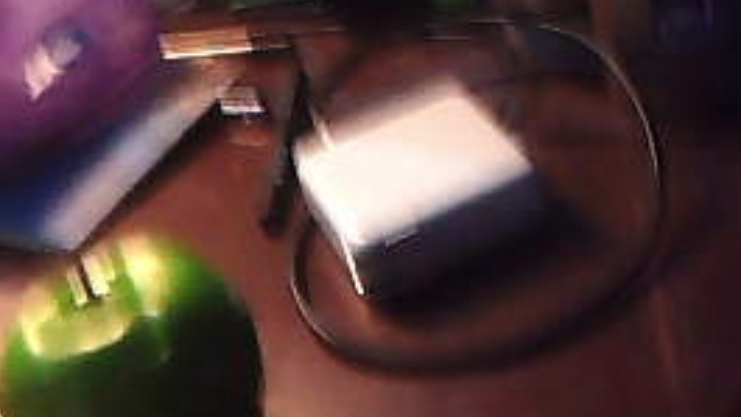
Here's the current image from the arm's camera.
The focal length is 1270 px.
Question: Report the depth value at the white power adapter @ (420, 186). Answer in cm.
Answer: Approx. 49.0cm.

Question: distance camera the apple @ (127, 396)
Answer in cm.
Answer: Approx. 36.8cm.

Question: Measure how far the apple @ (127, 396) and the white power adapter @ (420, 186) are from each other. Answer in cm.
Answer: Approx. 15.4cm.

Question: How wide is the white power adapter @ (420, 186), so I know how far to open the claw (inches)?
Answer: Approx. 3.3in.

